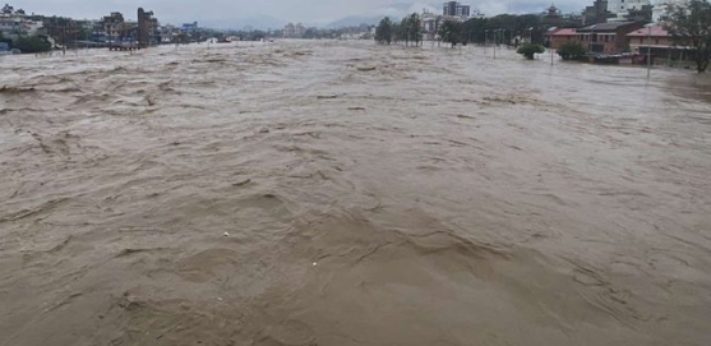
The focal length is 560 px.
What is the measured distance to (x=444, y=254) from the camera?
5111 mm

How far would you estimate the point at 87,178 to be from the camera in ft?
24.3

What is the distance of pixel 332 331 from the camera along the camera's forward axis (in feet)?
12.1

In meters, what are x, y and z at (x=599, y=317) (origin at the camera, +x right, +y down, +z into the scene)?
(1.69, 1.00, 4.10)

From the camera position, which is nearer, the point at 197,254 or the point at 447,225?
the point at 197,254

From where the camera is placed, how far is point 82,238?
513cm

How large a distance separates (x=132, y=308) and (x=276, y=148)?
19.3ft

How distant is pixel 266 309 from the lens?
394cm

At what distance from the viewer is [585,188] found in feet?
25.4

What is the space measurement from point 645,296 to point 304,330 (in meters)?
2.65

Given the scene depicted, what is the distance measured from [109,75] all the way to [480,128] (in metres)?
21.2

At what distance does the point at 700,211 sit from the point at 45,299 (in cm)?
696

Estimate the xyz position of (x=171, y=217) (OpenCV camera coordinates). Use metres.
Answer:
(-1.95, 0.47, 5.82)

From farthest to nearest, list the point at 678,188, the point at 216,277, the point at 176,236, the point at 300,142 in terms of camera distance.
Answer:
the point at 300,142 → the point at 678,188 → the point at 176,236 → the point at 216,277

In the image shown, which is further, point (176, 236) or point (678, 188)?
point (678, 188)

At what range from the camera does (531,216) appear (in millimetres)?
6325

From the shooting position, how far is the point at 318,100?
56.4 feet

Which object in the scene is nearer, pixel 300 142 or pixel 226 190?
pixel 226 190

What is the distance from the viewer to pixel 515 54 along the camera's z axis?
63.7 meters

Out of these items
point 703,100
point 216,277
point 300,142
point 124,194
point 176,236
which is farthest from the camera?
point 703,100

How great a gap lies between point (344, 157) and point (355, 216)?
9.88 feet

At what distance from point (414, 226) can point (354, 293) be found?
1.63m

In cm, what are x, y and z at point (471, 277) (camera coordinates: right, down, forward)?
(93, 85, 469)
